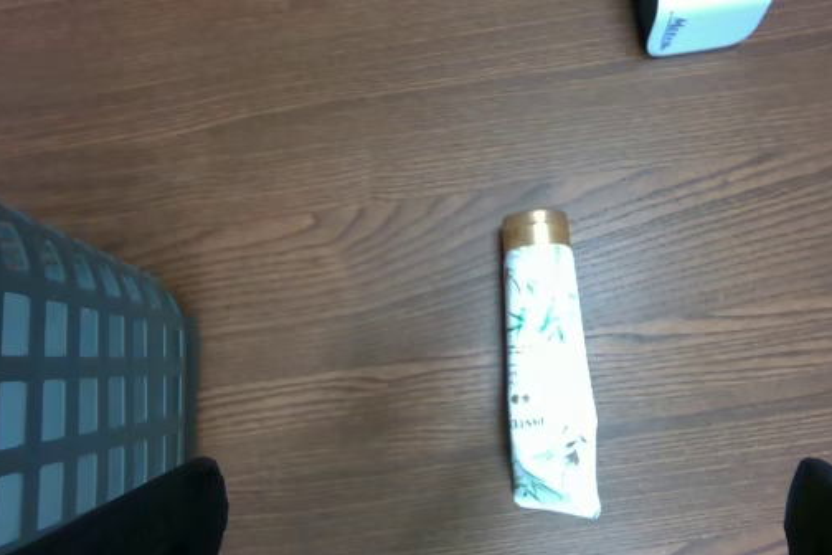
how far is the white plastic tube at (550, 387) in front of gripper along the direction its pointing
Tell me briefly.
8.8 in more.
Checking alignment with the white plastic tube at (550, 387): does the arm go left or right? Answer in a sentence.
That's right.
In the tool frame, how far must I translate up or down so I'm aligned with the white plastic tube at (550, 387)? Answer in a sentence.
It's 5.4 in down.
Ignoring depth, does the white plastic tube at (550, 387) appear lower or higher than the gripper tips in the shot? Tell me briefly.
In the shot, the white plastic tube at (550, 387) appears higher than the gripper tips.
